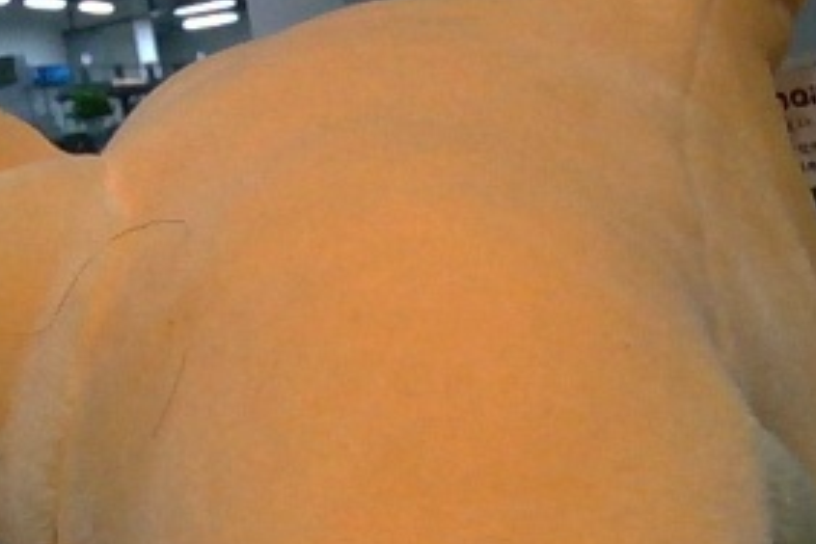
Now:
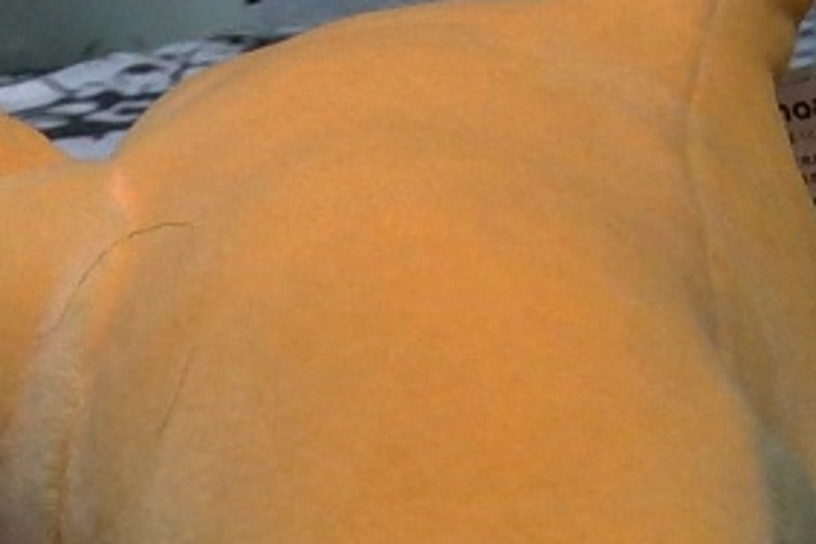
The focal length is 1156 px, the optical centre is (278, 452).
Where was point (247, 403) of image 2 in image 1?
moved
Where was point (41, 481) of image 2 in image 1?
moved
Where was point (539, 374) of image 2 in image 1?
moved
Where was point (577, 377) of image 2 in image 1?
moved
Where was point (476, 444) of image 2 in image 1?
moved
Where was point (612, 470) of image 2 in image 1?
moved
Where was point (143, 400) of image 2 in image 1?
moved
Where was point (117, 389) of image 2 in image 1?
moved
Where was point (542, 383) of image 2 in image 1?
moved
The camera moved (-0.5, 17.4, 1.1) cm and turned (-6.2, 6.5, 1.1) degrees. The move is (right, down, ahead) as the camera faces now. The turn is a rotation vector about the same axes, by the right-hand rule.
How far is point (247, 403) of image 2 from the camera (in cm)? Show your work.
Same point in image 1: it moved, so can't triangulate
Estimated depth ~ 7.3 cm
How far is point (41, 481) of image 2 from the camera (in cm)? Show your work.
Same point in image 1: it moved, so can't triangulate
Estimated depth ~ 10.5 cm
